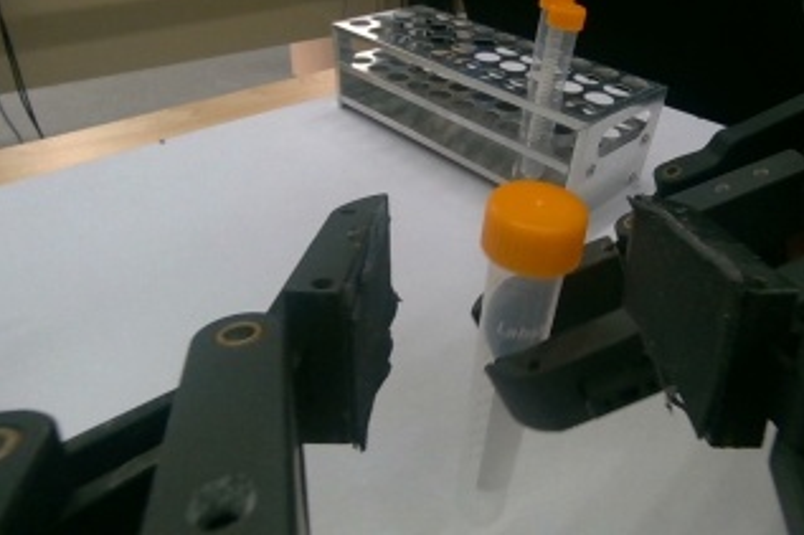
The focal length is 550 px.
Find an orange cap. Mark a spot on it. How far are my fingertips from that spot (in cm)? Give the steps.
Where the fingertips would meet: at (502, 240), depth ≈ 11.2 cm
Orange cap: at (533, 214), depth ≈ 11.0 cm
Forward = object depth - fingertip depth = 11.0 - 11.2 = -0.2 cm
Right of the fingertips ≈ 0.6 cm
Down from the fingertips ≈ -0.5 cm
Distance = √(forward² + right² + down²) = √((-0.2)² + 0.6² + (-0.5)²) = 0.8 cm
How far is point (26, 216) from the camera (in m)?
0.328
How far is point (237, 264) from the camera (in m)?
0.307
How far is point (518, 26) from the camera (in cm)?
137.8
